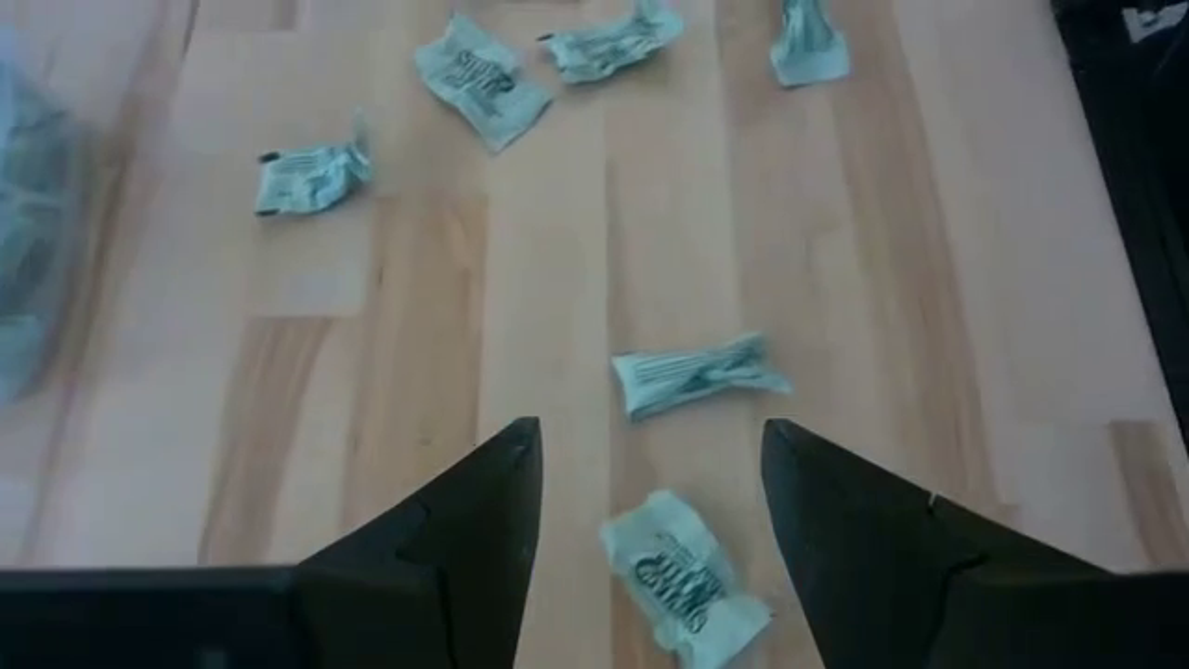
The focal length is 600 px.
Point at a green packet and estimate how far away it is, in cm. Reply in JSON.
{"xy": [671, 565], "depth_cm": 17.7}
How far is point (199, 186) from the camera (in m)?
0.227
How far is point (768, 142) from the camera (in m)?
0.229
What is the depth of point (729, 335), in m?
0.207
